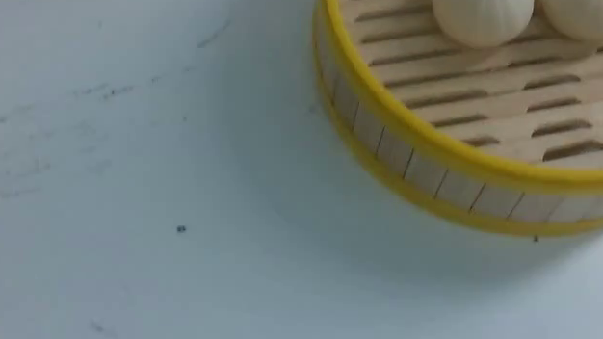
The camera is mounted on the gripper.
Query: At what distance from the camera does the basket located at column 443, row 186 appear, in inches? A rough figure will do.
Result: 16
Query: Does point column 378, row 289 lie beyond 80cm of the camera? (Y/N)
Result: N.
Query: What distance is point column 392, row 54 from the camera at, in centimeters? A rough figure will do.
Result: 44
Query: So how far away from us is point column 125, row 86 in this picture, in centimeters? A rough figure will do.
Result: 46
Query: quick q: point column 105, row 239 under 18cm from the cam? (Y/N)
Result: N.
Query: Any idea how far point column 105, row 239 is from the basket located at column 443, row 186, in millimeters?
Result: 164
